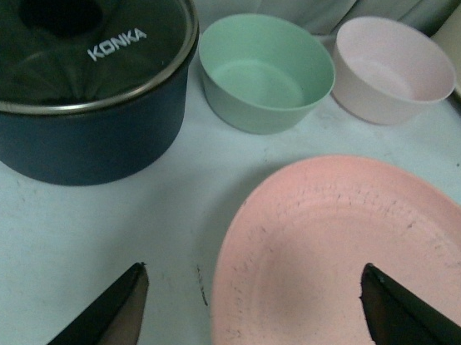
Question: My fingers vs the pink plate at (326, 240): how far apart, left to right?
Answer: Right by 72 mm.

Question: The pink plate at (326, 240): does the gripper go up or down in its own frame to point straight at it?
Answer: Down.

